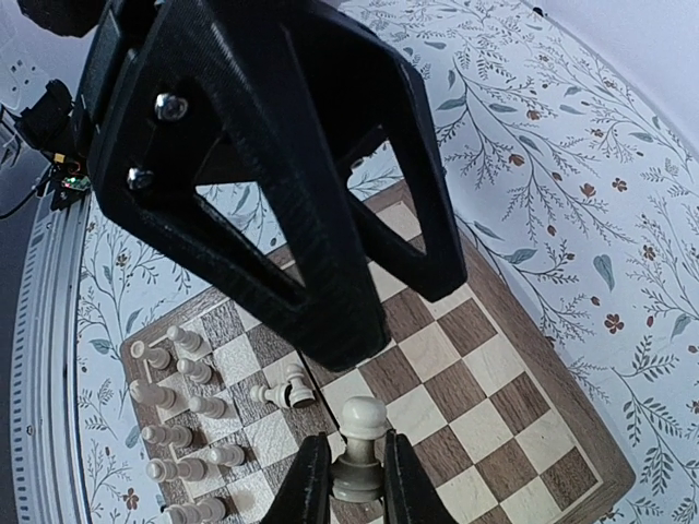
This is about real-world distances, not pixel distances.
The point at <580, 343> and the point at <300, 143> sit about 26 centimetres from each other.
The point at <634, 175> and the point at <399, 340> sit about 29 centimetres from each other.
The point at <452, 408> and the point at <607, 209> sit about 23 centimetres from each other.
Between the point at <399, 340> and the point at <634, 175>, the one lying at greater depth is the point at <634, 175>.
